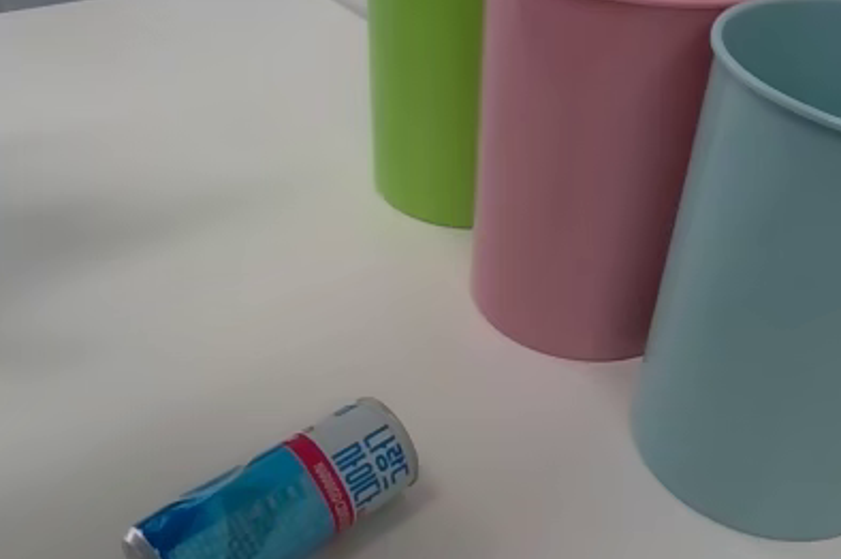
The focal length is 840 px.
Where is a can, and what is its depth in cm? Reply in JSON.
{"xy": [197, 555], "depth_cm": 35.4}
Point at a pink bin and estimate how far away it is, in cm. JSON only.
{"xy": [594, 58], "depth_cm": 41.2}
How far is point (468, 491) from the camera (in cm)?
44.9
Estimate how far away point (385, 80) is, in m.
0.603
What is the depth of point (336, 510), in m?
0.390
